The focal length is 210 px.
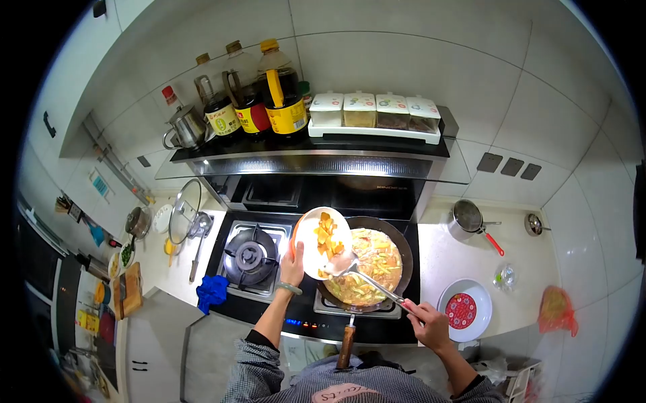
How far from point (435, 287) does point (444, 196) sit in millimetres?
393

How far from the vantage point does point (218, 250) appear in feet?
2.758

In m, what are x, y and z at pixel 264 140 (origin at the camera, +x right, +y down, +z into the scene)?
(-0.184, -0.190, 0.504)

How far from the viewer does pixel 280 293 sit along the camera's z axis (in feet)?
1.433

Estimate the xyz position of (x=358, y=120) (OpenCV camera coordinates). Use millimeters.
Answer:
(52, -199, 416)

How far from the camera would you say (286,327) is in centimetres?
66.2

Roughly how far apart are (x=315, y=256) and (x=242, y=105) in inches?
17.25

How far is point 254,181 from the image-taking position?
0.987 metres

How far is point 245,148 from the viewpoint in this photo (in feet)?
1.728

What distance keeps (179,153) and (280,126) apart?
1.309ft

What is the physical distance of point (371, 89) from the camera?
43.8cm

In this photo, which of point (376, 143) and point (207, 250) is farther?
point (207, 250)

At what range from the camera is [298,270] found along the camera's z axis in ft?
1.543

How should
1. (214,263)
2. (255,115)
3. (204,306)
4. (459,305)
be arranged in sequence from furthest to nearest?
(214,263), (204,306), (459,305), (255,115)

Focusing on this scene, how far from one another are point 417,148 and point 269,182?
725mm

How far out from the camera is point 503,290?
1.882ft

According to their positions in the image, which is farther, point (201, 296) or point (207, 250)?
point (207, 250)

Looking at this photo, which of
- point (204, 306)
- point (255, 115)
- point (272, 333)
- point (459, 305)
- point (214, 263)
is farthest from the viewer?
point (214, 263)

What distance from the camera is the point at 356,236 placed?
2.348ft

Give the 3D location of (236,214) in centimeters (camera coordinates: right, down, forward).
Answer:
(-47.9, 1.2, 93.8)

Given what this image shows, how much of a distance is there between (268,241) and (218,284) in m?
0.279

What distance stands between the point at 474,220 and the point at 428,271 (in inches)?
10.87
